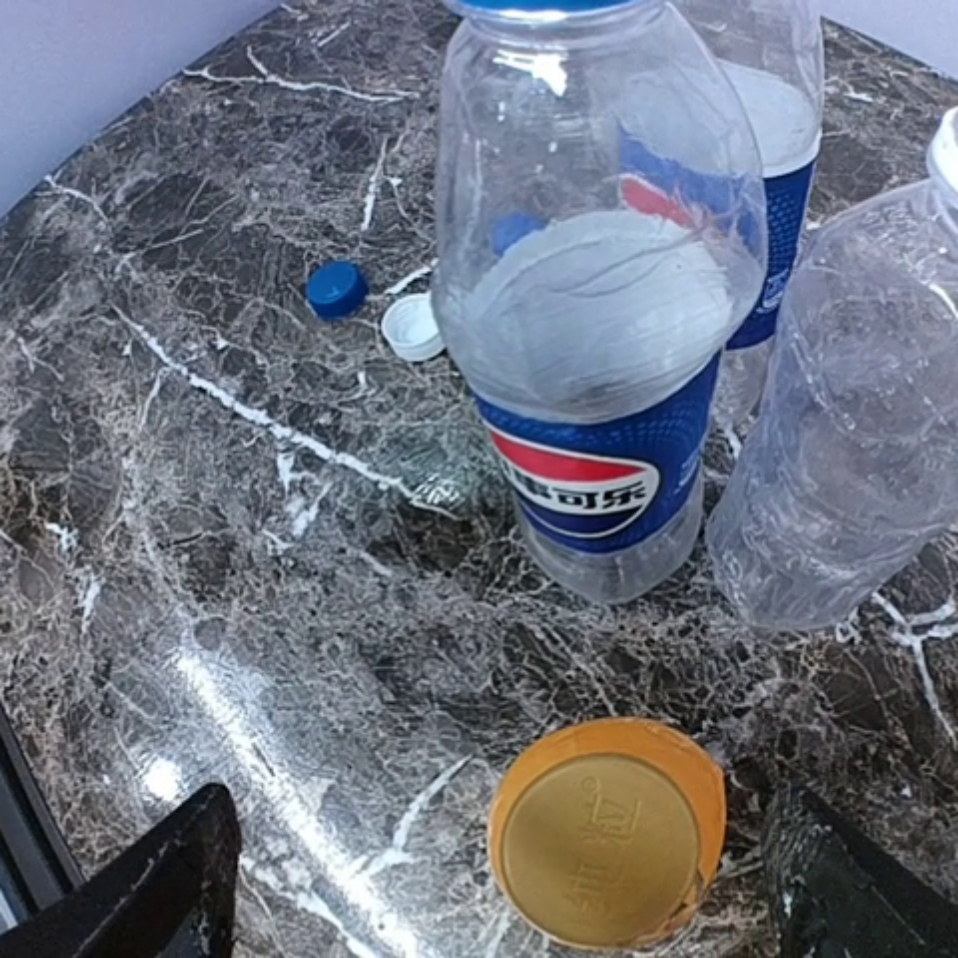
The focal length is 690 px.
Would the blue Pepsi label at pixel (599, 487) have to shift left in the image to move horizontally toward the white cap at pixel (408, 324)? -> Yes
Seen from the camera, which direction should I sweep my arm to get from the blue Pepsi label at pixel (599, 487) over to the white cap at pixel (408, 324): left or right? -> Left
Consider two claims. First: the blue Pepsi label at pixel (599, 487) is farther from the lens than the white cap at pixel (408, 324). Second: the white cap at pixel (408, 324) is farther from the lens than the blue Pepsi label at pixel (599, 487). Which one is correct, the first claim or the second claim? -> The second claim
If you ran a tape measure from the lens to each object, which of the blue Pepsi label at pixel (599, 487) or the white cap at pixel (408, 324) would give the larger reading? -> The white cap
